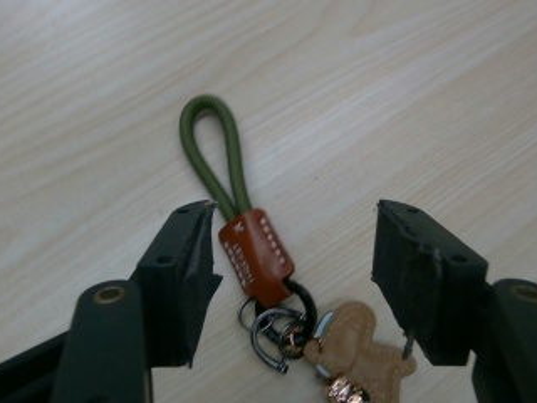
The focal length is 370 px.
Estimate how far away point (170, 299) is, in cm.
7.3
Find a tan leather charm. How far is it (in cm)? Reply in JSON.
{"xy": [343, 351], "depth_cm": 15.0}
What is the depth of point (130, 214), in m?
0.169
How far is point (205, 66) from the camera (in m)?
0.194
